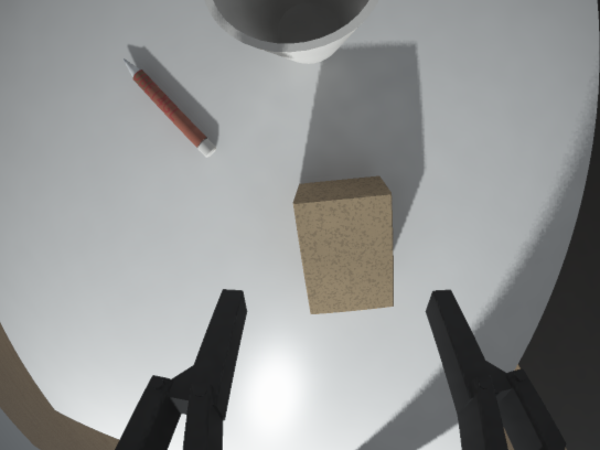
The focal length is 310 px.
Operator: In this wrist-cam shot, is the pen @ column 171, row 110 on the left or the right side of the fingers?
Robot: My answer: left.
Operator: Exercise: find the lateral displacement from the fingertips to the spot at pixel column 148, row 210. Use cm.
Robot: Just about 14.8 centimetres to the left.
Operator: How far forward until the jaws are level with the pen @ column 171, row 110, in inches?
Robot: Around 4.3 inches to go.
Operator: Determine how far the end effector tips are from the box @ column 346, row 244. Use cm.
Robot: About 6.0 centimetres from the box @ column 346, row 244.
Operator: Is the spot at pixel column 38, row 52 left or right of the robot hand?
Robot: From what I can see, left.
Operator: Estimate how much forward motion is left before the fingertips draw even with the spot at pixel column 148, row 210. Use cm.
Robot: 10.6 centimetres along the approach axis.
